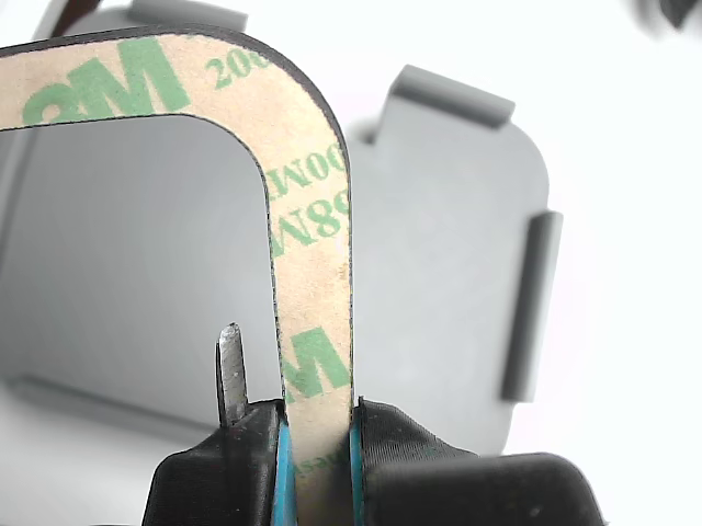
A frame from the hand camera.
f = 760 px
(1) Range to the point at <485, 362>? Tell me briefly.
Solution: Along the camera's viewing axis, the point at <485, 362> is 33.1 centimeters out.
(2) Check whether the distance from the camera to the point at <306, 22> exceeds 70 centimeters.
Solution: No
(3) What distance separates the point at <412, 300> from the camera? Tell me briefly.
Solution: Looking through the camera, the point at <412, 300> is about 32.9 centimeters away.
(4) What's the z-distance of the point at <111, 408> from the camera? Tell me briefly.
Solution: The range from the camera to the point at <111, 408> is 31.9 centimeters.
